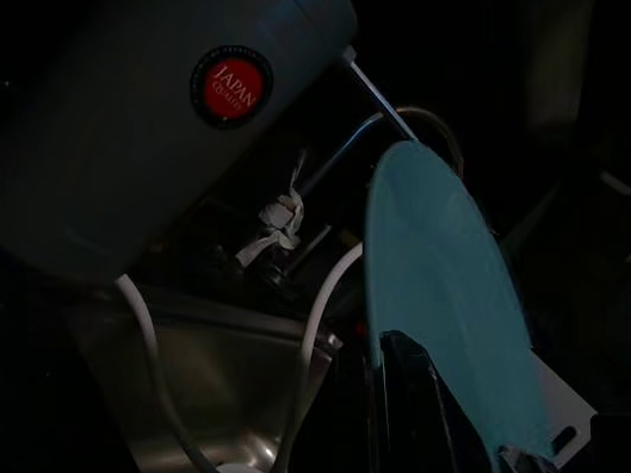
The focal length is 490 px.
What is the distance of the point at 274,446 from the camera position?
2.151 ft

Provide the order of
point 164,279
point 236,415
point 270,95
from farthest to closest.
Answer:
point 236,415
point 164,279
point 270,95

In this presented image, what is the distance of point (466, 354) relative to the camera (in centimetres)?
21.0

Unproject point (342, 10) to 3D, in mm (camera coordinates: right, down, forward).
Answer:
(16, -132, 287)

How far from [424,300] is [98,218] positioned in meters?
0.200

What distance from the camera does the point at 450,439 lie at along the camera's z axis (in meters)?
0.071

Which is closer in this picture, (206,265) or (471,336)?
(471,336)

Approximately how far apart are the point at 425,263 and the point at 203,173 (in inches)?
6.44

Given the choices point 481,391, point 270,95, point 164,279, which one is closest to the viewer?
point 481,391

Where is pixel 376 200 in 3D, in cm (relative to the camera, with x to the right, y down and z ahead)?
(1.7, -1.0, 13.2)

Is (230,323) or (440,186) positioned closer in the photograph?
(440,186)

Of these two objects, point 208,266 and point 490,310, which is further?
point 208,266

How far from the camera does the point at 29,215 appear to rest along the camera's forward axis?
274 mm

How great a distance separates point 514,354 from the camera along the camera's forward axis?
241mm

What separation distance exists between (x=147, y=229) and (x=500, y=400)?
0.226 metres

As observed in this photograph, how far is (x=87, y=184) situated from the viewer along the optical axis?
0.276 m

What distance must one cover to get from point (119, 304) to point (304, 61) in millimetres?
230

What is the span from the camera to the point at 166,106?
0.266 meters

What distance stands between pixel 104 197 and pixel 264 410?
0.438 metres

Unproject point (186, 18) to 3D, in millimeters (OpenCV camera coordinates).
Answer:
(-64, -109, 251)

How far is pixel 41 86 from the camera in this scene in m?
0.262

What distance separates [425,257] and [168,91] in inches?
6.31

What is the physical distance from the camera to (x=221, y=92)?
272 mm
